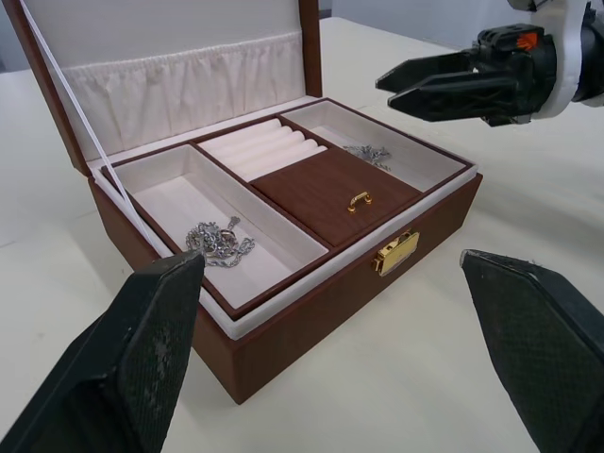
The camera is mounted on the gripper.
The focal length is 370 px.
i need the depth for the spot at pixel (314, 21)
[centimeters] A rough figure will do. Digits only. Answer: 33
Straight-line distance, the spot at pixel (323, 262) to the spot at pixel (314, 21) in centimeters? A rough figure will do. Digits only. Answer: 24
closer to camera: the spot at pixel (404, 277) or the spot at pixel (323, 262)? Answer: spot at pixel (323, 262)
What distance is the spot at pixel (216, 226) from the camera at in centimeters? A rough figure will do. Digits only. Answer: 22
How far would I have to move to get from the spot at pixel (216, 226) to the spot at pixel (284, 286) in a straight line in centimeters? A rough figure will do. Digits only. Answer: 7
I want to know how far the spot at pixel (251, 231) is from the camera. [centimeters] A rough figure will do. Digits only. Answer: 23
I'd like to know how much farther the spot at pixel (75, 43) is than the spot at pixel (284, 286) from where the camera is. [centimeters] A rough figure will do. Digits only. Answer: 6
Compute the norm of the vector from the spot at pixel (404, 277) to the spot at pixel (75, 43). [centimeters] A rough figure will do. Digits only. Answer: 27
